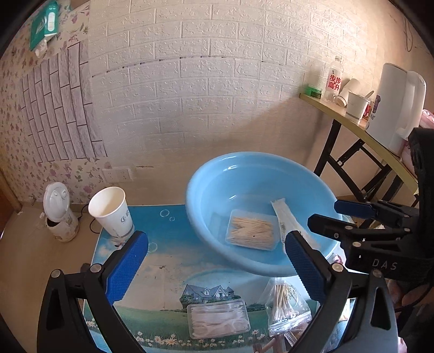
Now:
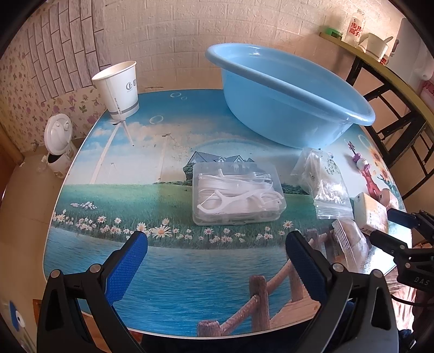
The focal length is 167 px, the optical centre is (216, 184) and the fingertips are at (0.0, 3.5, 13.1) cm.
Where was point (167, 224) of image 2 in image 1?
[174, 337]
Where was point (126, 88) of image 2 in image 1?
[121, 221]
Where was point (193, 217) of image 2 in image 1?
[190, 335]
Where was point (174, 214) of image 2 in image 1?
[178, 331]
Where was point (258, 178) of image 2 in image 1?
[233, 308]
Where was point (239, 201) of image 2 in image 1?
[219, 328]
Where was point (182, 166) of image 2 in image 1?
[178, 297]
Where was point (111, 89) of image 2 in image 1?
[109, 224]
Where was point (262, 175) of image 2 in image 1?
[237, 301]
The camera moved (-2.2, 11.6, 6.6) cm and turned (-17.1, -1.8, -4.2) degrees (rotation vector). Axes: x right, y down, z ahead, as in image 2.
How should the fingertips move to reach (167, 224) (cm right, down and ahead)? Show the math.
Match in image 1: (174, 337)
Lens distortion: too large to triangulate
Depth: about 14.1 cm
Right of the camera: about -4.4 cm
Down from the camera: about 3.6 cm
Offset = (right, down, depth) - fingertips = (-4.4, 3.6, 14.1) - (0.0, 3.5, 13.1) = (-4.4, 0.1, 1.0) cm
Between the fingers? maybe
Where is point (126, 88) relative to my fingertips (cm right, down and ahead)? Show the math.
Match in image 1: (121, 221)
Lens distortion: too large to triangulate
Depth: about 18.9 cm
Right of the camera: about -13.2 cm
Down from the camera: about -13.9 cm
Offset = (right, down, depth) - fingertips = (-13.2, -13.9, 18.9) - (0.0, 3.5, 13.1) = (-13.2, -17.4, 5.8) cm
Between the fingers? no
